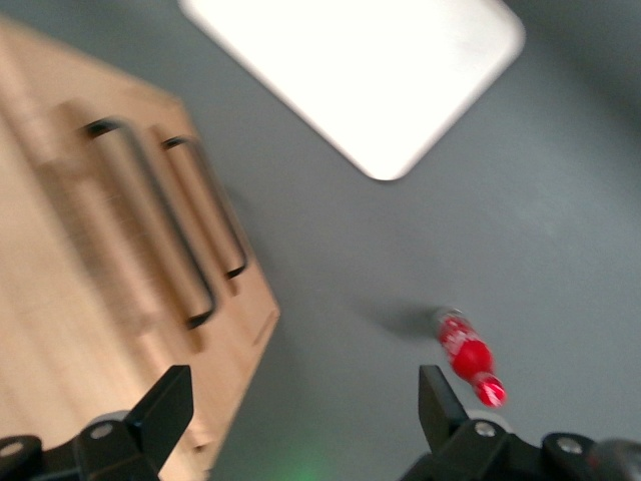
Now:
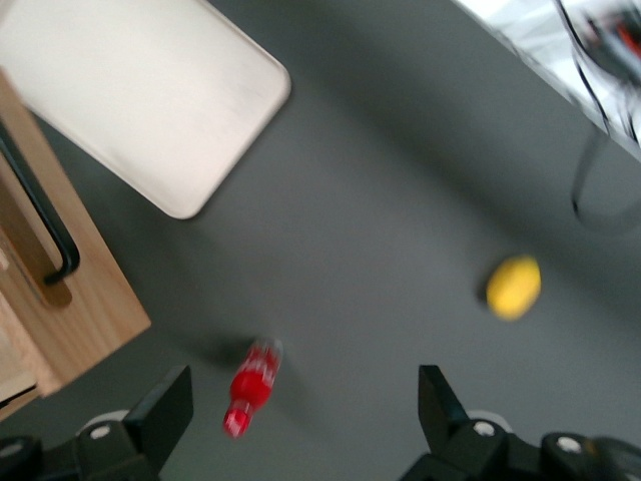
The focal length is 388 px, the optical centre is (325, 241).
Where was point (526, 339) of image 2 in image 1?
out of view
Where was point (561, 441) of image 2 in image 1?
on the gripper
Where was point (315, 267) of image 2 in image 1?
[515, 240]
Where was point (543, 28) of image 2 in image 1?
out of view
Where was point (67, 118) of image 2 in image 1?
[272, 65]
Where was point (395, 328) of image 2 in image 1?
[586, 309]
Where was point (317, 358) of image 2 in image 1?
[502, 334]
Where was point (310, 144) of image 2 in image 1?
[530, 111]
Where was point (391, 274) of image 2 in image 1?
[592, 253]
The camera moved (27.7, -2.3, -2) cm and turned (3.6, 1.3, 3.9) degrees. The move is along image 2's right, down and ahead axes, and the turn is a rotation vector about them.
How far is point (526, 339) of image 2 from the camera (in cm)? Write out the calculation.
Same point in image 1: out of view, so can't triangulate
Estimated depth ≈ 59.4 cm
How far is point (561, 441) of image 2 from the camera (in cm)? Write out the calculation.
Same point in image 1: it moves with the camera, so can't triangulate
Estimated depth ≈ 8.9 cm
